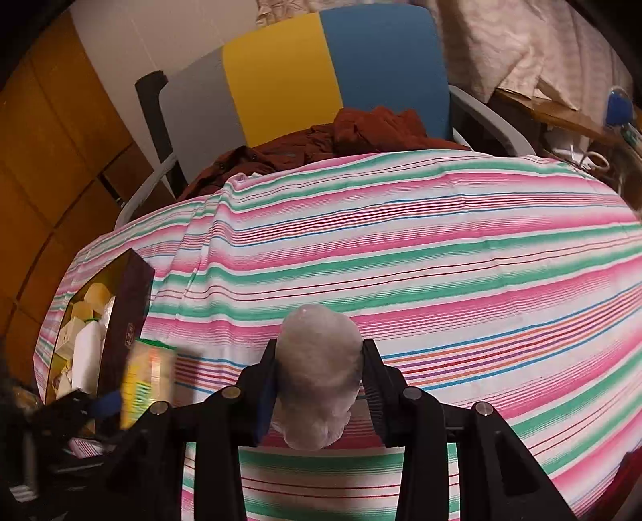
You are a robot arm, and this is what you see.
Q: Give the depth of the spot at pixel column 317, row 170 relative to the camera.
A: 35.1 cm from the camera.
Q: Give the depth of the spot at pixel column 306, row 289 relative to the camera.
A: 23.6 cm from the camera.
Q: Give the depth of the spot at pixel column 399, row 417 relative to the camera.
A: 6.7 cm from the camera.
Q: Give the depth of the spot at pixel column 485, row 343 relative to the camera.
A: 16.3 cm from the camera.
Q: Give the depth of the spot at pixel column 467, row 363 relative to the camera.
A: 15.9 cm from the camera.
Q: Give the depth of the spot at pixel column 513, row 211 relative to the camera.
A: 22.2 cm from the camera.
